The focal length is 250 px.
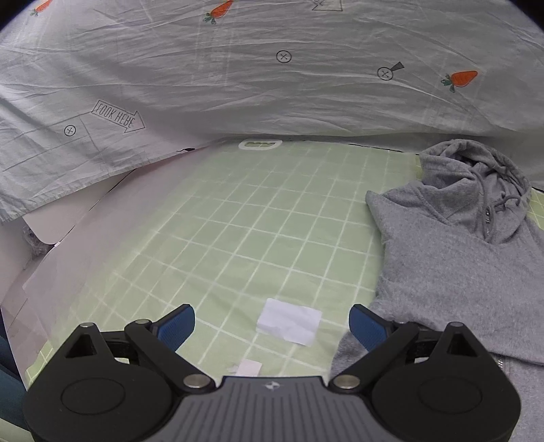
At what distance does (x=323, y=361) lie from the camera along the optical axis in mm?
205

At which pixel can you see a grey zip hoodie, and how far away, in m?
(458, 265), 0.223 m

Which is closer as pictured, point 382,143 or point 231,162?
point 382,143

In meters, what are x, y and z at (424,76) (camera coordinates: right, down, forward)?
(0.262, -0.294, 0.302)

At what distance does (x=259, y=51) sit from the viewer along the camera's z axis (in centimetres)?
38.3

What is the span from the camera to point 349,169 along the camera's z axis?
1.314 ft

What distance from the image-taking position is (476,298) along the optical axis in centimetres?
19.0

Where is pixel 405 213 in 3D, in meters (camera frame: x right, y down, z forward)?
(0.167, -0.042, 0.286)

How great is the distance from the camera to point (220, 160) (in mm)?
503

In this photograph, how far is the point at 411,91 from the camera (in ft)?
1.098

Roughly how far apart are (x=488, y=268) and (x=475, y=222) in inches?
2.99

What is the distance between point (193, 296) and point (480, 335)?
12.12 inches

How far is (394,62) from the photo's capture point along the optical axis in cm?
31.1

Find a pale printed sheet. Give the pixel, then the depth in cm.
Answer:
(272, 85), 43.0 cm

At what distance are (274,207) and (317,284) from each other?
0.146 metres

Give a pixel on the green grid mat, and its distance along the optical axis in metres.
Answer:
[255,221], 0.348 metres

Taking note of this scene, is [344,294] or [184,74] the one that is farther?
[184,74]

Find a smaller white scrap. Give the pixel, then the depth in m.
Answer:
[250, 367], 0.212 m

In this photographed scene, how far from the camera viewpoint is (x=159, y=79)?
1.423 ft

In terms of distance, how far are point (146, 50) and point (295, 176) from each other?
44.9 centimetres

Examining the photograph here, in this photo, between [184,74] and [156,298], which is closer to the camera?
[156,298]
